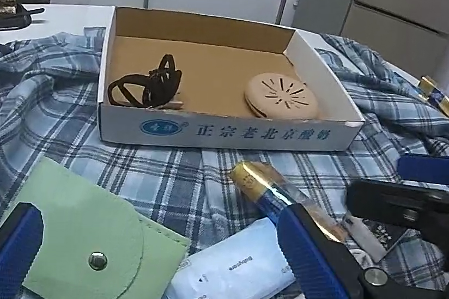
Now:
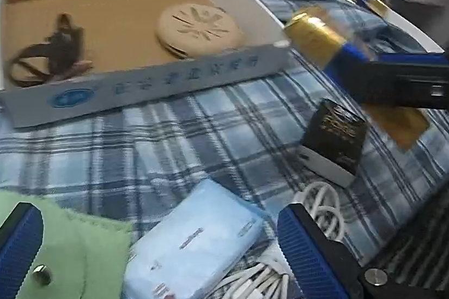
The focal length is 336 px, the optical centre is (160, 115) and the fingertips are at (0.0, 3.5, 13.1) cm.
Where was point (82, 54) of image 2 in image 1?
[174, 94]
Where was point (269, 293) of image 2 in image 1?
out of view
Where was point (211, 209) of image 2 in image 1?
[264, 243]
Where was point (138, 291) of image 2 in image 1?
[181, 296]
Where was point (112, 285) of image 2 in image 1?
[157, 286]
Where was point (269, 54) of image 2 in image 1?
[340, 131]
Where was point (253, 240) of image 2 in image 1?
[289, 282]
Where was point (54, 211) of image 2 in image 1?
[126, 210]
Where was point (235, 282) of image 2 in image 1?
out of view
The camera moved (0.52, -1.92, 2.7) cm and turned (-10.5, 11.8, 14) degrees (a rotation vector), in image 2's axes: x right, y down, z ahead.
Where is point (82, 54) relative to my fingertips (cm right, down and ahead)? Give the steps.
Same point in image 1: (174, 94)
Lens distortion: too large to triangulate
Estimated depth ≈ 26.1 cm
Right of the camera ≈ -6.2 cm
Down from the camera ≈ -4.9 cm
Offset = (right, down, depth) - fingertips = (-6.2, -4.9, 26.1) - (0.0, 3.5, 13.1) = (-6.2, -8.4, 13.0) cm
Between the fingers? no
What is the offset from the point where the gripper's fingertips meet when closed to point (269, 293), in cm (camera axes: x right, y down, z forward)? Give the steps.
Same point in image 1: out of view, so can't triangulate
Estimated depth ≈ 15.7 cm
Right of the camera ≈ 6.0 cm
Down from the camera ≈ 9.7 cm
Offset = (right, down, depth) - fingertips = (6.0, 9.7, 15.7) - (0.0, 3.5, 13.1) = (6.0, 6.2, 2.6) cm
Between the fingers? no
